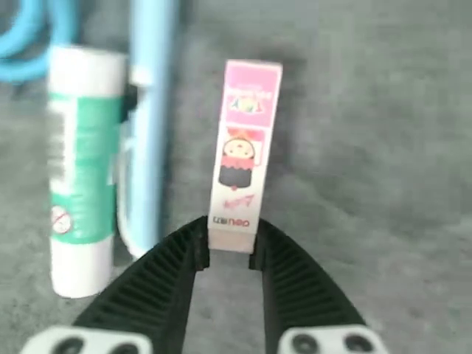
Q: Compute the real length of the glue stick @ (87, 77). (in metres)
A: 0.084m
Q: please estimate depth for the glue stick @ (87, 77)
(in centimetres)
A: 9.7cm
